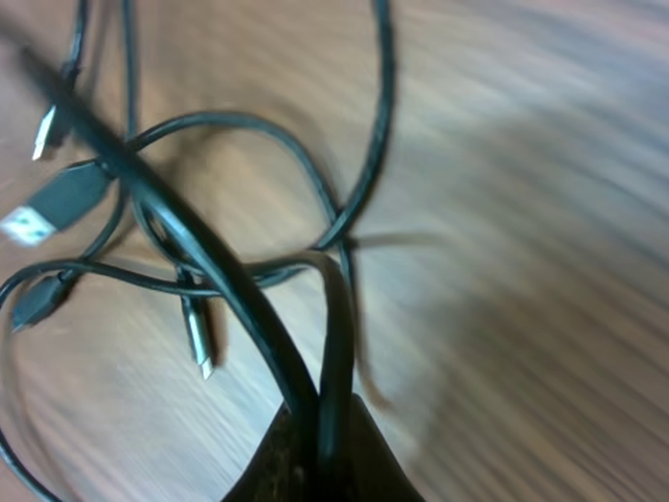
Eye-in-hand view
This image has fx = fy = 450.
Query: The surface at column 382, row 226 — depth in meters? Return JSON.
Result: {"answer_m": 0.162}
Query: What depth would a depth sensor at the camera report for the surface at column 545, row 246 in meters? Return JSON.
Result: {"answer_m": 0.144}
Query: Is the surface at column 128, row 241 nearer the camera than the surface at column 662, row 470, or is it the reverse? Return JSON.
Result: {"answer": "surface at column 662, row 470"}
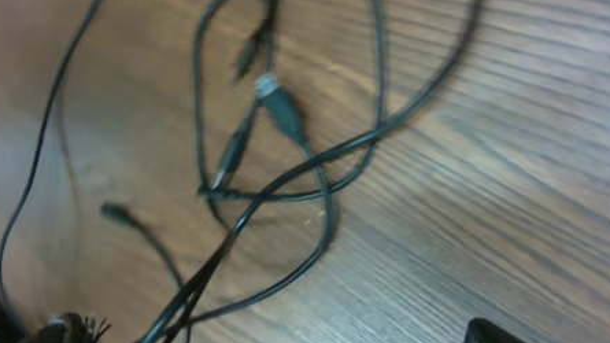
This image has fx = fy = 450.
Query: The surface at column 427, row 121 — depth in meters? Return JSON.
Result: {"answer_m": 0.245}
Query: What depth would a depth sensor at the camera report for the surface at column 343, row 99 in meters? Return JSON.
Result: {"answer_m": 0.266}
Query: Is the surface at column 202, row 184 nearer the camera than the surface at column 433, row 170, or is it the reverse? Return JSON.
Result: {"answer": "surface at column 433, row 170"}
